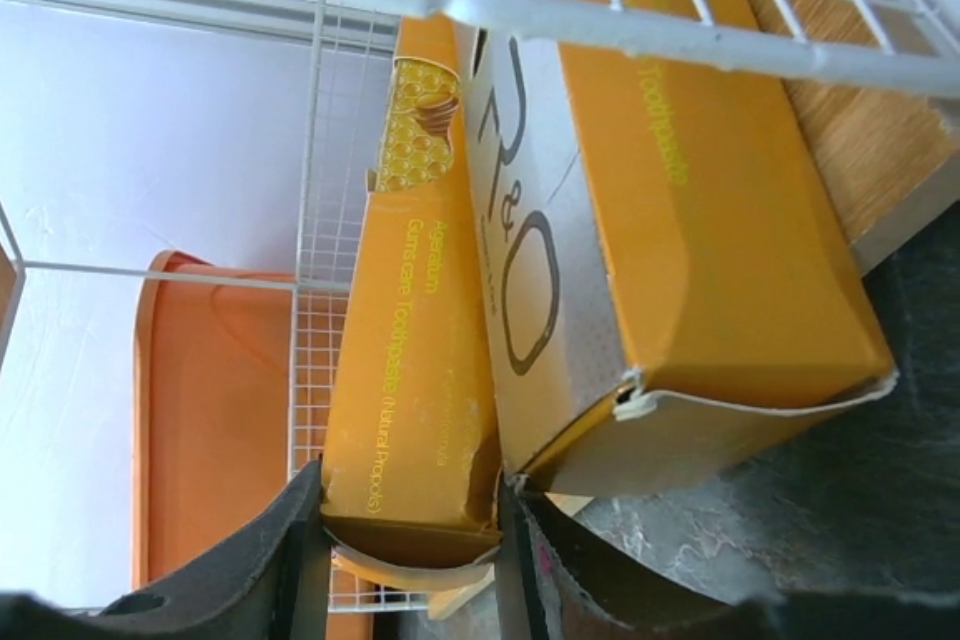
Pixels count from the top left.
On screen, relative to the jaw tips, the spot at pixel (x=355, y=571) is lower.
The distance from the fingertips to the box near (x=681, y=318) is 0.08 meters.
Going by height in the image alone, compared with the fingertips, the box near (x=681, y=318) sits higher.
